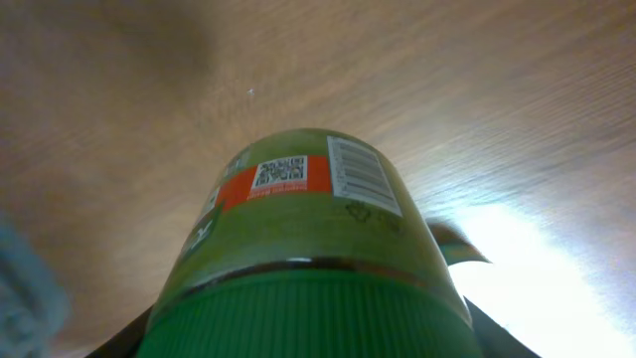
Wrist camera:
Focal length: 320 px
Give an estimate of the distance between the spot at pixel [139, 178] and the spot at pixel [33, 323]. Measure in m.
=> about 0.128 metres
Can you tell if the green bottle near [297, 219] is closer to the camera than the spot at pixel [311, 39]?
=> yes
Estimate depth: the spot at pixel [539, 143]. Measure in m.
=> about 0.233 metres
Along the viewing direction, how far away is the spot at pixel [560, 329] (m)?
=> about 0.281 metres
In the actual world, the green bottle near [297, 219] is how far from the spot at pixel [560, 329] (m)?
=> about 0.336 metres
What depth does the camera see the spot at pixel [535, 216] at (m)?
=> about 0.250 metres
